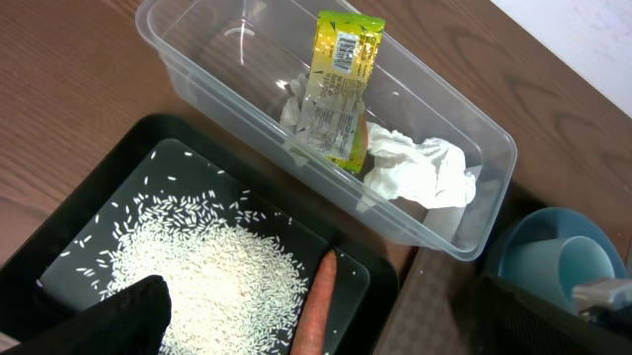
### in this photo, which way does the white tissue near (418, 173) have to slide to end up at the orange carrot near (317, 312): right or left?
left

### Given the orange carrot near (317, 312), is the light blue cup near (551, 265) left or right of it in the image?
right

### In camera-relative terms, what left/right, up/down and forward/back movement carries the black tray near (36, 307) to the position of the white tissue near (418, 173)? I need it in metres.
right: 0.311 m; up: 0.103 m; forward: 0.066 m

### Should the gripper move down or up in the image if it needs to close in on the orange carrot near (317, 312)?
down

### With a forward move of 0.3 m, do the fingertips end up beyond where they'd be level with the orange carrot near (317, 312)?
yes

